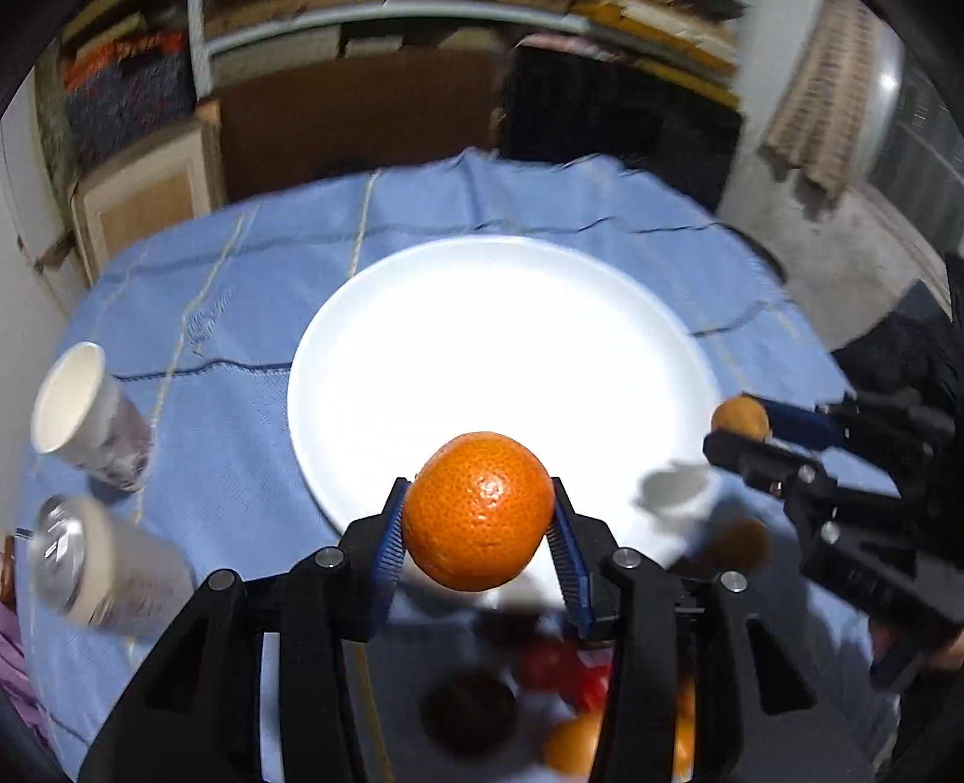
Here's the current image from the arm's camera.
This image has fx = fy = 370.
[INFO] width of the orange located at [476, 512] (centimeters): 3.7
[INFO] the white plate depth (centimeters): 25.4
[INFO] direct distance the orange located at [476, 512]–the white plate located at [527, 341] (centimeters): 18.4
[INFO] the orange located at [476, 512] camera range (centimeters): 8.6
